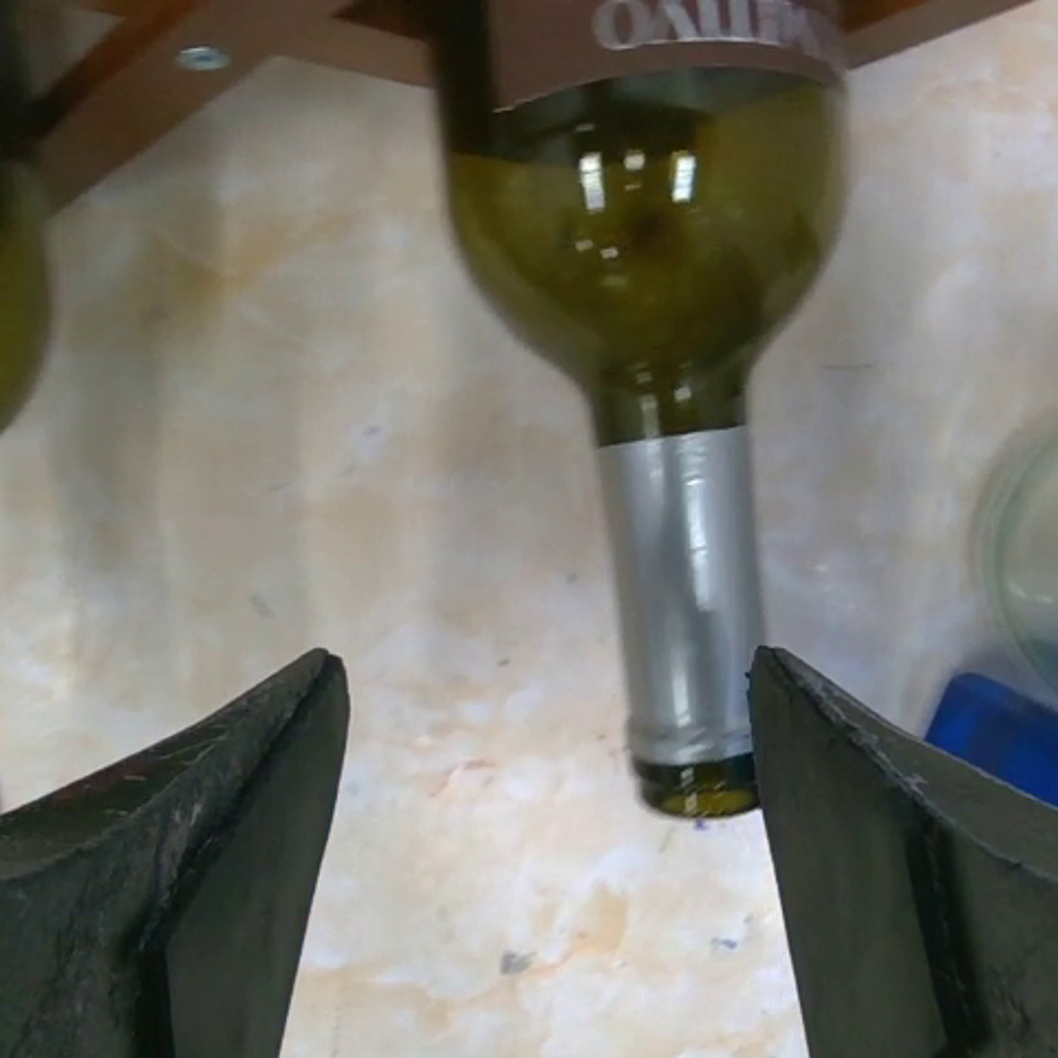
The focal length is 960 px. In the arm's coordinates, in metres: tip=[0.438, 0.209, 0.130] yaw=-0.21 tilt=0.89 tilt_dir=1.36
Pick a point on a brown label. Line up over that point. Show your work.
Brown label: pixel (569, 42)
Going straight down, the gripper lands at: (557, 618)
Offset right in the picture ≈ 0.004 m
Offset up in the picture ≈ 0.094 m
Picture right, in the arm's axes = (cos(yaw), sin(yaw)) = (cos(-0.21), sin(-0.21)) = (0.978, -0.208)
Picture up, in the arm's axes = (-sin(yaw), cos(yaw)) = (0.208, 0.978)
Move = offset right * picture right + offset up * picture up = 0.004 * (0.978, -0.208) + 0.094 * (0.208, 0.978) = (0.023, 0.091) m
New position = tip + move = (0.438, 0.209) + (0.023, 0.091) = (0.461, 0.300) m
Distance to move = sqrt(0.023^2 + 0.091^2) = 0.094 m
Lined up already (within 0.02 m)? 0.094 >= 0.02, so no
